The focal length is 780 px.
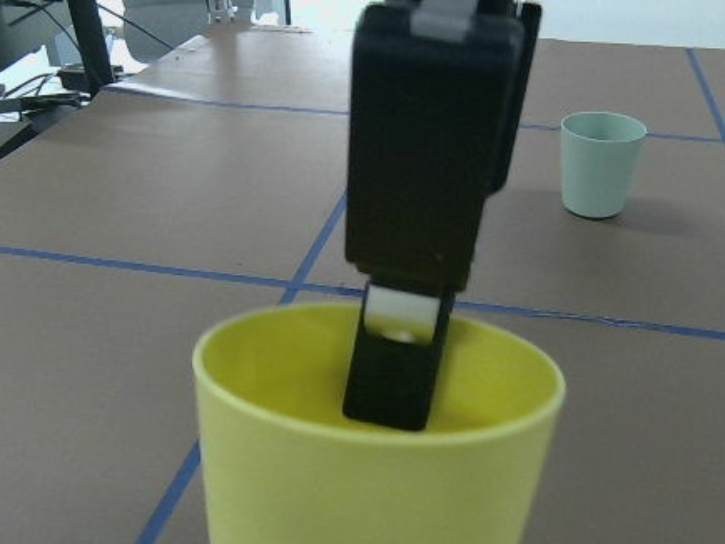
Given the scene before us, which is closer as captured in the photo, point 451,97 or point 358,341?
point 451,97

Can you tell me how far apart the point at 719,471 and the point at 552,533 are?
0.388 ft

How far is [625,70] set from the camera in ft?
3.696

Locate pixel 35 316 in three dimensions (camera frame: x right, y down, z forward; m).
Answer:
(-0.255, 0.035, 0.614)

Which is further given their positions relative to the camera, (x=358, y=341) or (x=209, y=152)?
(x=209, y=152)

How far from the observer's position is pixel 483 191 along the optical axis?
0.618 ft

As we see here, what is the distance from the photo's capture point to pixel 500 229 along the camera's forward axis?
72.3 centimetres

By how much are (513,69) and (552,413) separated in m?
0.087

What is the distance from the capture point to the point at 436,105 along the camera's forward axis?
0.178 meters

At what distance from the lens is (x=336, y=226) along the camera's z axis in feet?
2.410

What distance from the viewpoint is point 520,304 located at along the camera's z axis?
618 mm

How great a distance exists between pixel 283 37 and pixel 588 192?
2.383 feet

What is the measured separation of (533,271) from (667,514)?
0.867ft

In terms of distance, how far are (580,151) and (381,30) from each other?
1.881ft

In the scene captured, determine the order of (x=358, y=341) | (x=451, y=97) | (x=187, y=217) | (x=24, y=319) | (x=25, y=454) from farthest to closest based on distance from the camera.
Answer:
1. (x=187, y=217)
2. (x=24, y=319)
3. (x=25, y=454)
4. (x=358, y=341)
5. (x=451, y=97)

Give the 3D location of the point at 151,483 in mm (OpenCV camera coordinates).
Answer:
(-125, 125, 464)

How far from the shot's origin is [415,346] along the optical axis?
23.2 centimetres

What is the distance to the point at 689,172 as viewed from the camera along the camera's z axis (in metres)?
0.826

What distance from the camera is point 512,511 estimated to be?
7.84 inches

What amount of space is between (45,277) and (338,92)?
0.522 m

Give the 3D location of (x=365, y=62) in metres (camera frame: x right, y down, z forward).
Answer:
(0.001, -0.048, 0.176)

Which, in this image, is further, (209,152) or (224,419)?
(209,152)

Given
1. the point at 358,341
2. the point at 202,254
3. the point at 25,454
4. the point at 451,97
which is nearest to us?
the point at 451,97
